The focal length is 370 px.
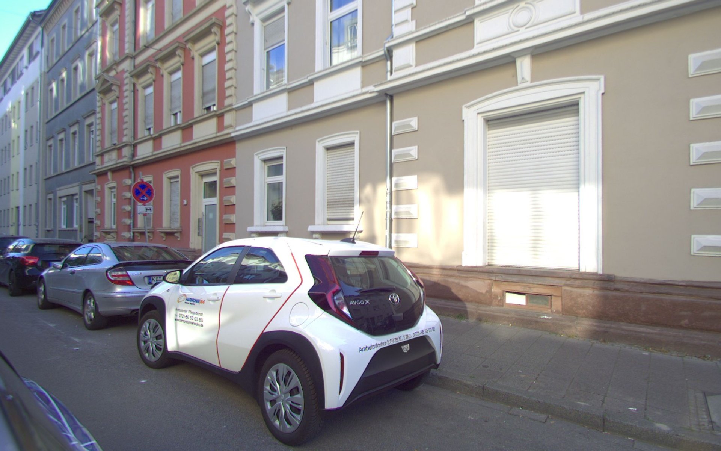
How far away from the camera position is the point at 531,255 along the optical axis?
5.92m

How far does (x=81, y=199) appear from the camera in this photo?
770 inches

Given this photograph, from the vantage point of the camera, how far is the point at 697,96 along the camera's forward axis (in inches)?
178

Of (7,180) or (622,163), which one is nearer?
(622,163)

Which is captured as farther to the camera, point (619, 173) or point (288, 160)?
point (288, 160)

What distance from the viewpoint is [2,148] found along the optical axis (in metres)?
33.7

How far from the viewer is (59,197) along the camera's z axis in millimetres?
22392

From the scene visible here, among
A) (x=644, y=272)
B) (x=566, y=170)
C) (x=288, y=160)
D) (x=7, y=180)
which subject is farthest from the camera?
(x=7, y=180)

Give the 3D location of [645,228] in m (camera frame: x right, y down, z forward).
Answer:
(3.77, 0.05, 4.86)

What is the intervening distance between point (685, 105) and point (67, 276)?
973 cm

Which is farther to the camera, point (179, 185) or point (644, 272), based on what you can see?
point (179, 185)

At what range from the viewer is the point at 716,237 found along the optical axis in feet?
14.4

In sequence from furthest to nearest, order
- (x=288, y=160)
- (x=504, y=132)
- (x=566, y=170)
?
(x=288, y=160), (x=504, y=132), (x=566, y=170)

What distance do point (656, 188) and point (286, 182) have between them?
24.0 feet

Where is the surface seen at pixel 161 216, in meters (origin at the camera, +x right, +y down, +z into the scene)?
(-7.17, -0.27, 13.90)

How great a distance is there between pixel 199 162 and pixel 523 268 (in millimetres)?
10329

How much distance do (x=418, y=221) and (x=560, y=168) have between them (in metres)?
2.44

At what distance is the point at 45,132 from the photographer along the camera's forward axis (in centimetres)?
2483

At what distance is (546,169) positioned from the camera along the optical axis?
5.82 metres

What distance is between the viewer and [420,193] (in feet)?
22.6

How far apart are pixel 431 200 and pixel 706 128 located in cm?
370

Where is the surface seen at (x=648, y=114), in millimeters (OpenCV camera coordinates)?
(3771, -1367, 4808)

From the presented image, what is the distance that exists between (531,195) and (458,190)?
3.75 feet
